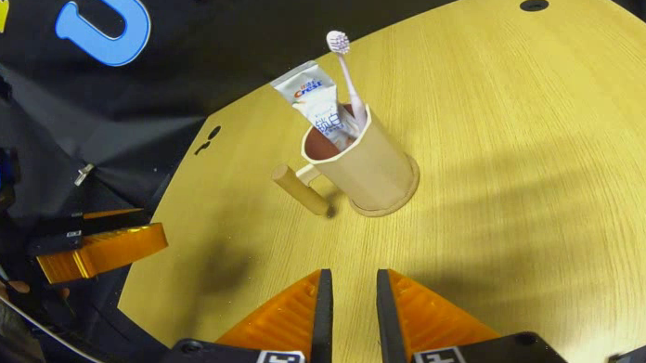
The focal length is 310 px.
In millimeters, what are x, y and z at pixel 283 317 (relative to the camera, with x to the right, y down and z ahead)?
(-16, 62, 108)

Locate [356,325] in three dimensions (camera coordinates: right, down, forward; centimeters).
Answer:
(2.8, 14.5, 23.6)

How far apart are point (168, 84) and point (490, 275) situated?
89.3 centimetres

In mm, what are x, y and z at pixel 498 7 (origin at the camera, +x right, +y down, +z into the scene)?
(311, -337, 373)

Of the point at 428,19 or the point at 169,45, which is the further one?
the point at 169,45

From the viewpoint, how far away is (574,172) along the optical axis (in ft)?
0.60

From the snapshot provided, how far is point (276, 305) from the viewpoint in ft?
0.38

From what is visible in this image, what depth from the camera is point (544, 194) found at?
19.5 centimetres

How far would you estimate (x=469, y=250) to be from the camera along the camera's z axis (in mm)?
217

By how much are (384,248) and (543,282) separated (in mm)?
150

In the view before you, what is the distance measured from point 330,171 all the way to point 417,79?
0.26 metres

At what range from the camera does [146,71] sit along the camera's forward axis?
0.69 m

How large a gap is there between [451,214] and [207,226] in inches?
17.59

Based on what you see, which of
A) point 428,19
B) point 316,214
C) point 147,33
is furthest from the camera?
point 147,33

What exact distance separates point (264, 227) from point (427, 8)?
0.58 m

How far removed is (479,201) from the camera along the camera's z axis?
0.23 m

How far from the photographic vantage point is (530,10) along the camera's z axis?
0.32 m

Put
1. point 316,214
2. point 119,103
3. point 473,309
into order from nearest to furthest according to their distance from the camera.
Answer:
1. point 473,309
2. point 316,214
3. point 119,103

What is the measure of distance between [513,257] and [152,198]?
4.468ft

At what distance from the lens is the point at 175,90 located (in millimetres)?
770

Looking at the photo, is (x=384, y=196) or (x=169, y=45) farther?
(x=169, y=45)

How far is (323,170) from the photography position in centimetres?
26.2

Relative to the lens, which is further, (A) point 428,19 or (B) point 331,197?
(A) point 428,19
